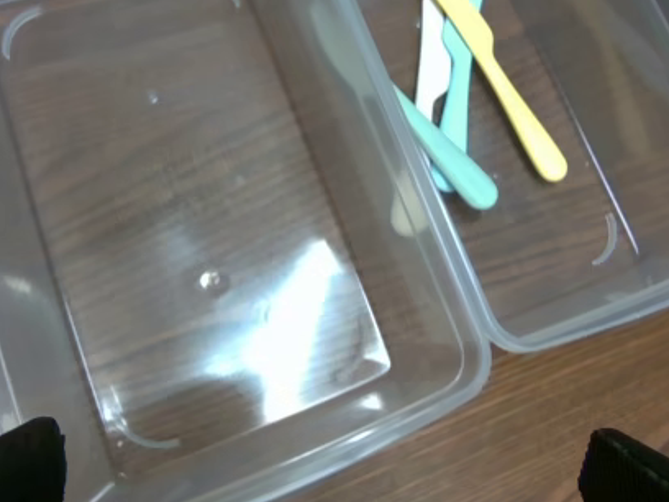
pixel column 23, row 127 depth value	12 inches
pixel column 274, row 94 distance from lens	13 inches
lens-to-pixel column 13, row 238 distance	10 inches
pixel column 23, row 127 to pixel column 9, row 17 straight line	3 inches
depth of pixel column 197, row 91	13 inches
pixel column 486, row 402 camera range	12 inches
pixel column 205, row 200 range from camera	12 inches
